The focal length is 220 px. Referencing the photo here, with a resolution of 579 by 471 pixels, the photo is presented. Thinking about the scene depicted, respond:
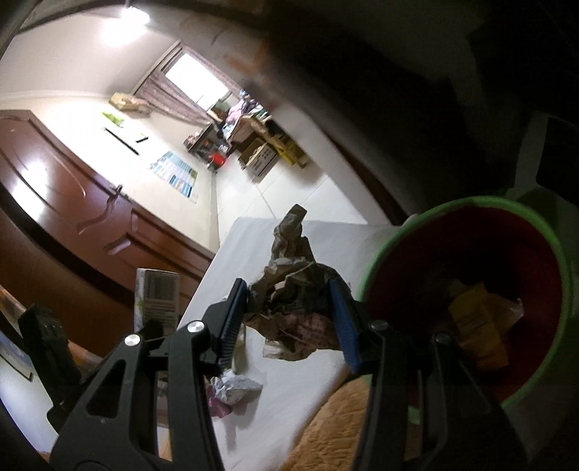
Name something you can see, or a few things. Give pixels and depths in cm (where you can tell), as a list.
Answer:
- green-rimmed bin [557,254]
- crumpled brown paper wad [293,290]: 11.3 cm
- crumpled white scrap [235,387]: 26.1 cm

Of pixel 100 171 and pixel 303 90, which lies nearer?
pixel 303 90

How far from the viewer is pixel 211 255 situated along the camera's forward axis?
145.2cm

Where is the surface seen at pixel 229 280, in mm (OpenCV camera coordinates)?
(-141, 125, 519)

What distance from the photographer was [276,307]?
11.1 centimetres

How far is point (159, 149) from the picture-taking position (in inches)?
101.27

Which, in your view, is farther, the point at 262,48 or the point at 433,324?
the point at 433,324

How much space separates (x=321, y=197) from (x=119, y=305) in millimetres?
1129

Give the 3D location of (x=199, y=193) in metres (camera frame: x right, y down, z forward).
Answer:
(-1.091, -0.439, 2.581)

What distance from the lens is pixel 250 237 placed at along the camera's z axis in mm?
563

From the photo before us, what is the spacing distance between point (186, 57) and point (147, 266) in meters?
4.308

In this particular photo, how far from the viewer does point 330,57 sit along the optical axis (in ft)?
0.596

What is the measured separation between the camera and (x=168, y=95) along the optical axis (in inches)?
129.11

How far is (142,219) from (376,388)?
4.506 feet

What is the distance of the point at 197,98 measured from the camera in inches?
139.24

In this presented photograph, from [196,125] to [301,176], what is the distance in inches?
133.92

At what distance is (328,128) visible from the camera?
0.261 m
